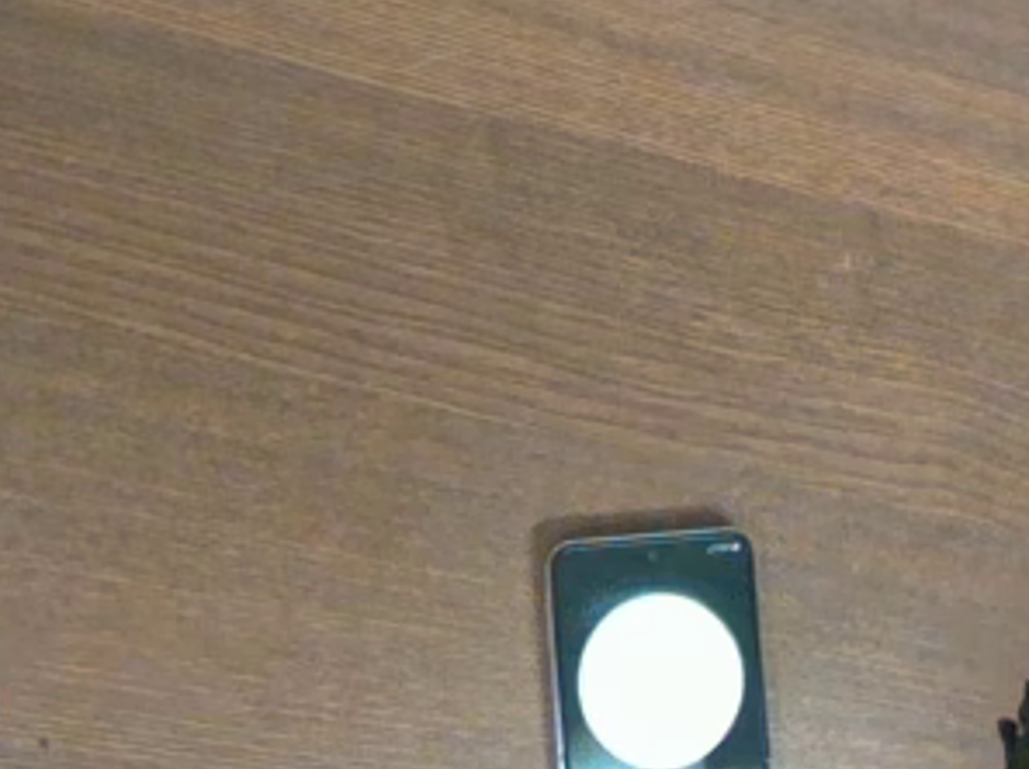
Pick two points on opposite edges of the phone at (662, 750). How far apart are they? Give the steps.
Real span ≈ 7.0 cm
Opposite edges: (559, 757), (766, 743)
Apparent span = √((766 − 559)² + (757 − 743)²) = 207 px
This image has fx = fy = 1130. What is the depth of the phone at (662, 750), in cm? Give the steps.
Depth = focal length × real span / apparent span = 1130 × 7.0 / 207 = 38.2 cm
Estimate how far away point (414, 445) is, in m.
0.37
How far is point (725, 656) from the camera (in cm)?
37.5
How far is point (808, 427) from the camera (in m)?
0.40
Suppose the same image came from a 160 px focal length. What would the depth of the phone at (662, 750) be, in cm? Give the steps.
Depth = focal length × real span / apparent span = 160 × 7.0 / 207 = 5.4 cm
